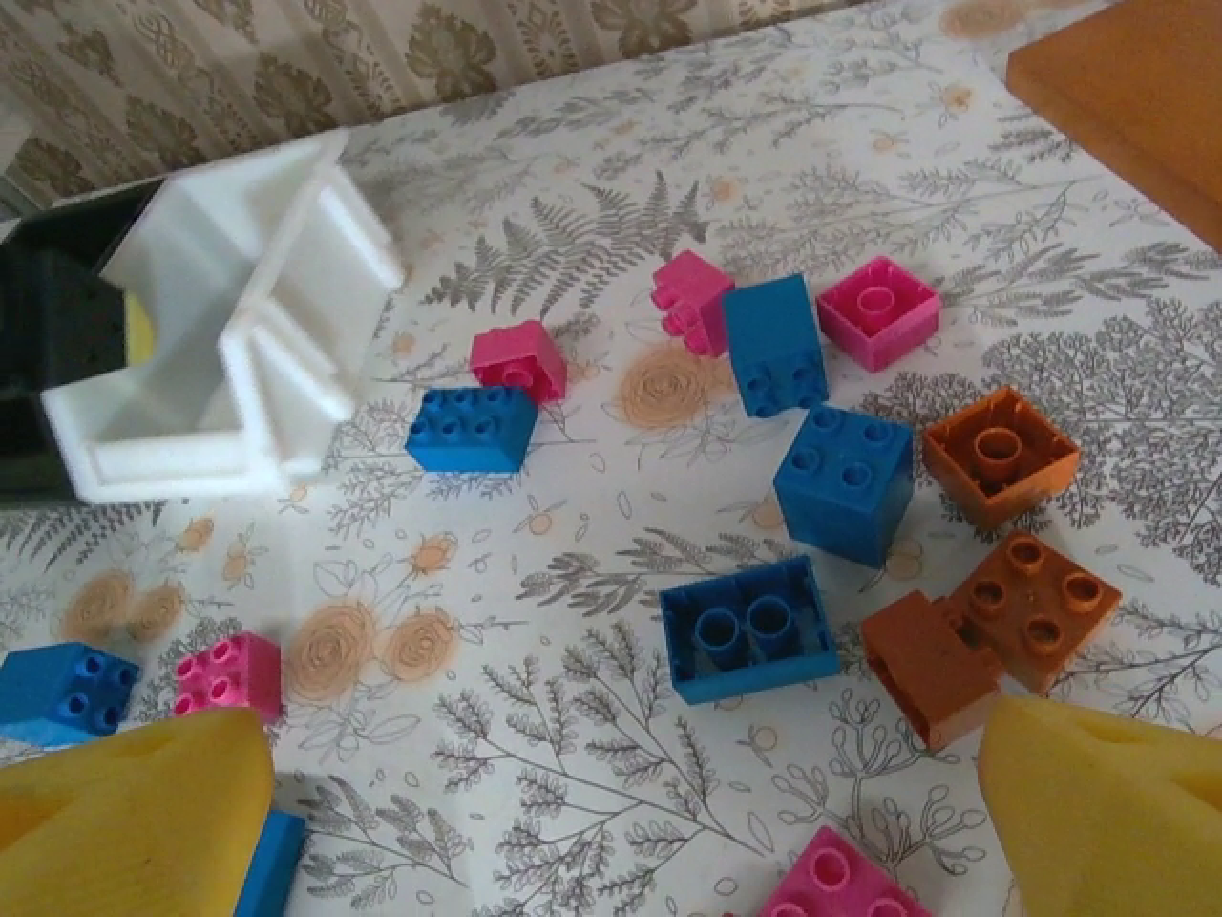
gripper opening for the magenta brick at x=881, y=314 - 0.037 metres
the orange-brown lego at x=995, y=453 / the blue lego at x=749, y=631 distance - 0.097 metres
